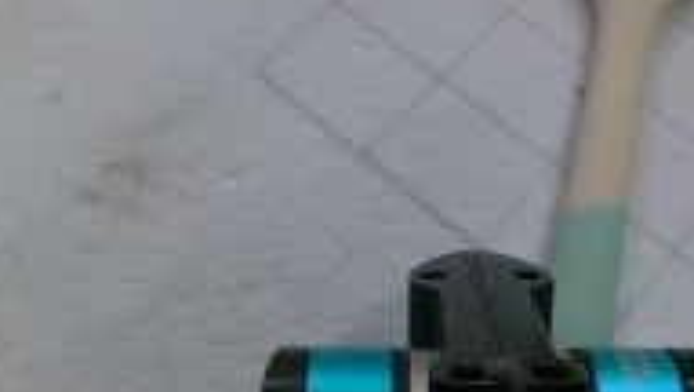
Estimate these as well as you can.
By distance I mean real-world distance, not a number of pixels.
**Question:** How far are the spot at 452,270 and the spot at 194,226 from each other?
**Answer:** 4.6 centimetres.

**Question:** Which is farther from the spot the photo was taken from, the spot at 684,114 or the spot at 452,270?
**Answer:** The spot at 684,114.

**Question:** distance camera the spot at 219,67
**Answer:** 13.5 centimetres.

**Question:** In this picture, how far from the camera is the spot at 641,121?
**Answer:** 13.0 centimetres.

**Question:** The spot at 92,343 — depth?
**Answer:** 11.3 centimetres.

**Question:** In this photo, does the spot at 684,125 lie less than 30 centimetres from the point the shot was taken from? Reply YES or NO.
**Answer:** YES.

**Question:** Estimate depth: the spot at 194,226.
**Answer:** 12.1 centimetres.

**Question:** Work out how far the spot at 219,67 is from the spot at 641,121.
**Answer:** 7.0 centimetres.

